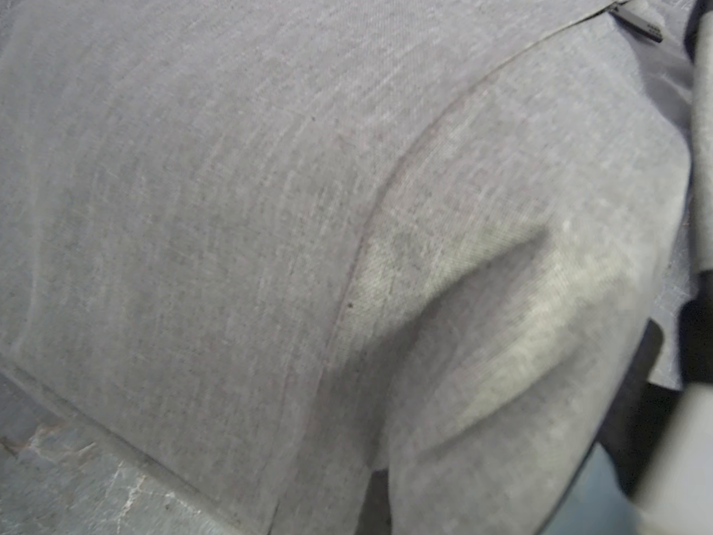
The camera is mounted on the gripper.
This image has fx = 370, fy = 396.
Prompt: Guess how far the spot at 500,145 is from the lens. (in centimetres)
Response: 8.2 centimetres

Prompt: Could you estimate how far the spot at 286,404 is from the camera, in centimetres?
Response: 10.3 centimetres

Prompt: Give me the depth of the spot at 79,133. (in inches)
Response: 5.6 inches

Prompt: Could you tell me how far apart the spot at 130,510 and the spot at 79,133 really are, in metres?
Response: 0.170 metres

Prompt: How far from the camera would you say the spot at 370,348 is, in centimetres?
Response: 9.2 centimetres

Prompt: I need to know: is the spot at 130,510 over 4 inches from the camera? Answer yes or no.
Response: Yes

